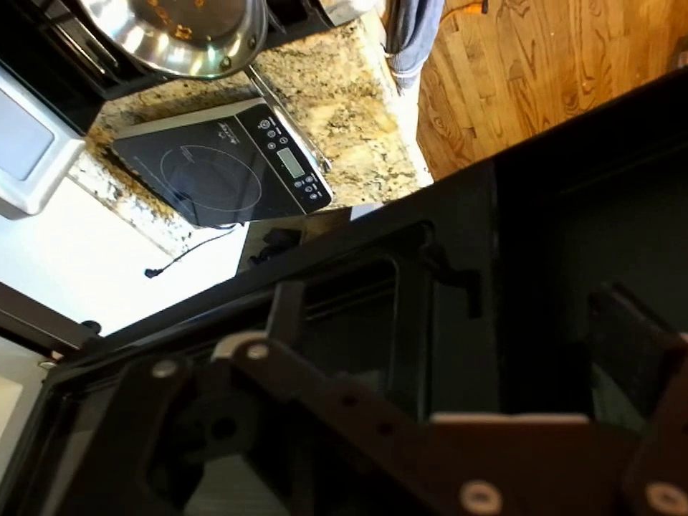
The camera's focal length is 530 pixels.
| 3D distance between point (684, 29) and point (488, 107) | 68.8 cm |
| point (488, 107) camera depth | 212.2 cm |
| point (129, 483) to point (461, 251) dist | 17.4 cm |
| point (220, 259) distance to camera | 145.0 cm |
